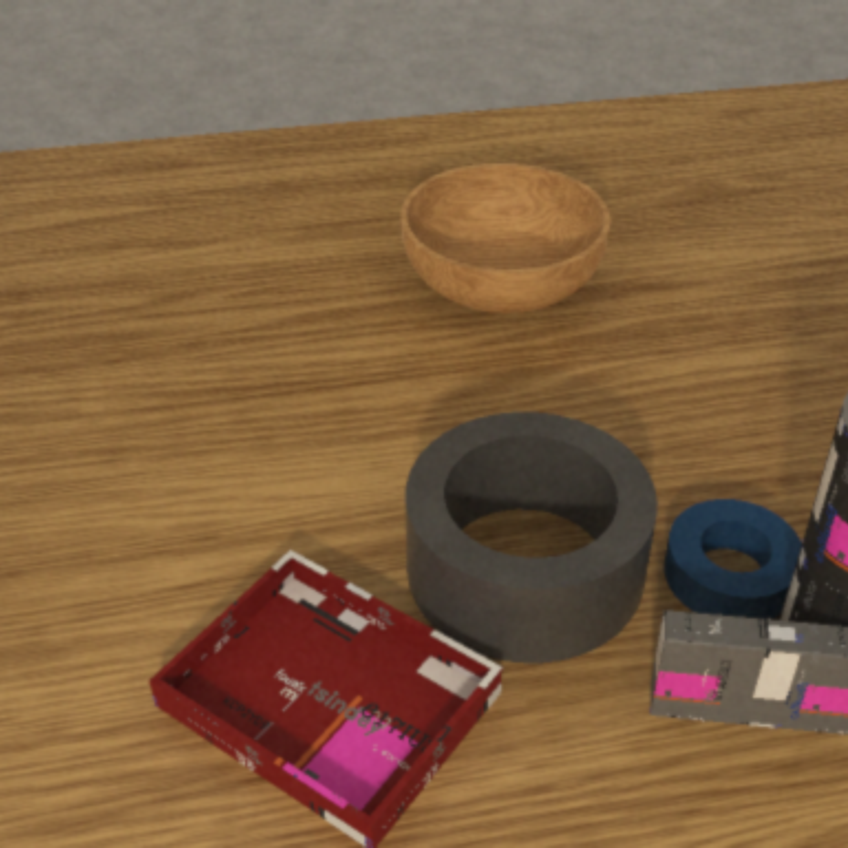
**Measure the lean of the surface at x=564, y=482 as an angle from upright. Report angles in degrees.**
0°

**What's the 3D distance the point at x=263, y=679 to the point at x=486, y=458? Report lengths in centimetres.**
14.1 cm

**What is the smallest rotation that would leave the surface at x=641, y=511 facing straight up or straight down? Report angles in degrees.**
0°

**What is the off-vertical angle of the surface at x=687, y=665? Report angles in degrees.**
0°

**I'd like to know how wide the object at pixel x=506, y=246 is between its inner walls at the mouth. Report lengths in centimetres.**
11.7 cm

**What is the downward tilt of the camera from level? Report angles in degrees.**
41°

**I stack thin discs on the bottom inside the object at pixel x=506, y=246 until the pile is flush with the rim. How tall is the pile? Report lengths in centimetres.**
3.7 cm

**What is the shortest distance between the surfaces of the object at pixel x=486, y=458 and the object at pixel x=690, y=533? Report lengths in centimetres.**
0.9 cm

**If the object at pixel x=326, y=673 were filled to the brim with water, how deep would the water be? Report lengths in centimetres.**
1.4 cm

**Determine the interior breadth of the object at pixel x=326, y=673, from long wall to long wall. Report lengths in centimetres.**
8.1 cm

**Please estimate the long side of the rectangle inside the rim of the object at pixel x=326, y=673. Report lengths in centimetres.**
10.7 cm

